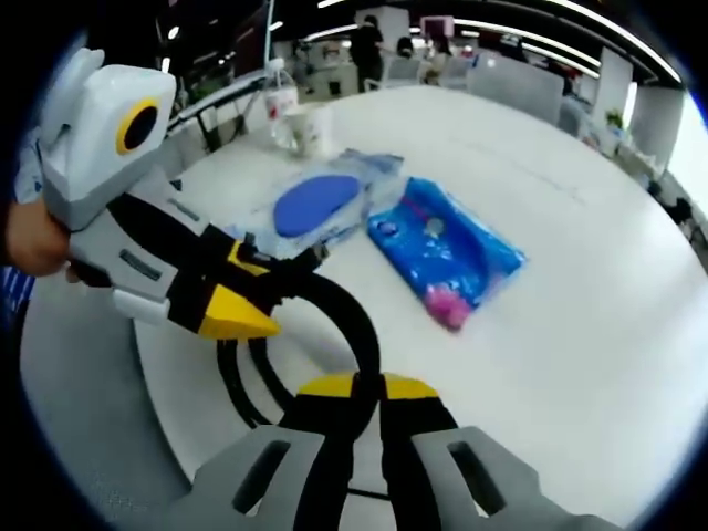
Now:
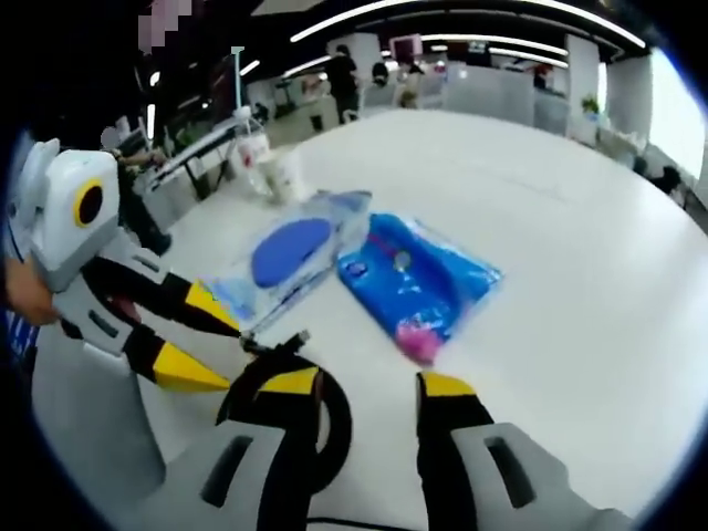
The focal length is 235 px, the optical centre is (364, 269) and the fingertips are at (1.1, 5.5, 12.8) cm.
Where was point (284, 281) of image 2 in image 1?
[310, 232]
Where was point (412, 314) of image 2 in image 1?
[442, 279]
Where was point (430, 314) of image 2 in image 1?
[459, 282]
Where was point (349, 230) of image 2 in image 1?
[378, 191]
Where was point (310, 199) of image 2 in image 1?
[337, 157]
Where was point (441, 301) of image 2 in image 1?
[471, 271]
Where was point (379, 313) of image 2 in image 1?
[409, 274]
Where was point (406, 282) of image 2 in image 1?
[437, 248]
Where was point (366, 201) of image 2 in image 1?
[397, 166]
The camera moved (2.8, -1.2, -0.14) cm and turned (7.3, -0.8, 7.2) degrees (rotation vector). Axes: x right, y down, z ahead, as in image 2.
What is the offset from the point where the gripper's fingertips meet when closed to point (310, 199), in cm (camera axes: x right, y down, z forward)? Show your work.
Same point in image 1: (337, 157)
Lens distortion: small
Without the rotation = (337, 157) rotated by (-7.3, 0.8, -7.2) degrees = (330, 196)
Disparity in x = 330 - 310 = 20 px
Pixels from centre = 330 - 364 = -34 px
Depth = (focal length * move right - pixels from centre * move ahead) / disparity = (235 * 2.8 - (-34) * (-0.14)) / 20 = (658 - 4.76) / 20 = 653.24 / 20 = 32.7 cm
Right of the camera: about -7.9 cm
Down from the camera: about -10.2 cm
From the fingertips = (right, down, depth) - fingertips = (-7.9, -10.2, 32.7) - (1.1, 5.5, 12.8) = (-9.0, -15.7, 19.9) cm
Would the fingertips close on that exact spot? no
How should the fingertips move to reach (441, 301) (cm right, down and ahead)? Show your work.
Same point in image 1: (471, 271)
Lens distortion: too large to triangulate
Depth by eye: about 16.9 cm
Right of the camera: about 5.8 cm
Down from the camera: about 2.4 cm
From the fingertips = (right, down, depth) - fingertips = (5.8, 2.4, 16.9) - (1.1, 5.5, 12.8) = (4.7, -3.1, 4.1) cm
Would the fingertips close on that exact spot? no
